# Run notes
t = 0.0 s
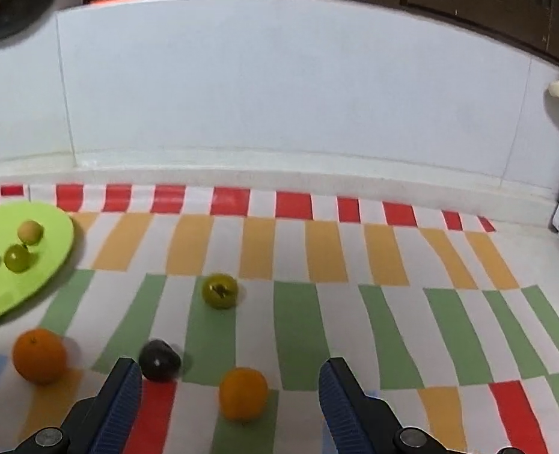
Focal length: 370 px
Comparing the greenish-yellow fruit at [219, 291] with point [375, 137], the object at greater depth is point [375, 137].
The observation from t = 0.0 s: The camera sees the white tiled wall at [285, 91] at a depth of forty centimetres.
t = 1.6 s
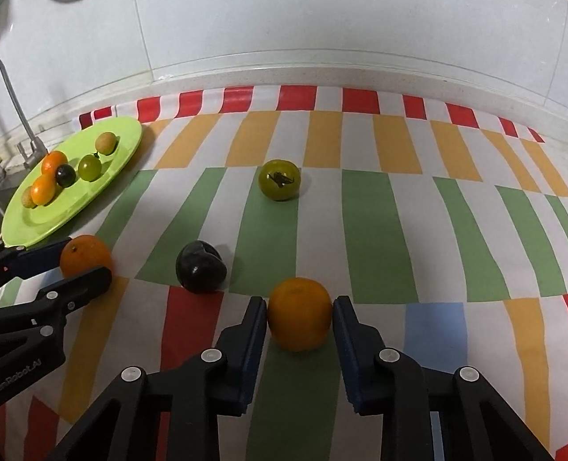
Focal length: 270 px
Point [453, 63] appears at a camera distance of twenty-five centimetres.
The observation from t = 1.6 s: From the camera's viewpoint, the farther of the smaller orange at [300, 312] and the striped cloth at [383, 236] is the striped cloth.
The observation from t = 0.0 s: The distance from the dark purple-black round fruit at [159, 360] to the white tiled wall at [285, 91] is thirty-one centimetres.
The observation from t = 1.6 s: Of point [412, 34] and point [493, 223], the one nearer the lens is point [493, 223].
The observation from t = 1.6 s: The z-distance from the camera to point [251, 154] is twenty-four centimetres.
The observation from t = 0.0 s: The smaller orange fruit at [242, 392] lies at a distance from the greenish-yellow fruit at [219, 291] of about ten centimetres.
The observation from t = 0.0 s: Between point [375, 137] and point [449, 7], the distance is twenty-three centimetres.
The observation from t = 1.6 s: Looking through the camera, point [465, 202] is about eighteen centimetres away.
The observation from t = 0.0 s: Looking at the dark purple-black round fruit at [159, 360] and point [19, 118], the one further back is point [19, 118].
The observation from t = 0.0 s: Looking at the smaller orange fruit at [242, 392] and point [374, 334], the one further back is point [374, 334].
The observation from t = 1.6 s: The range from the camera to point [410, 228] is seventeen centimetres.
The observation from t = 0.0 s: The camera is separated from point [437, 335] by twenty-nine centimetres.
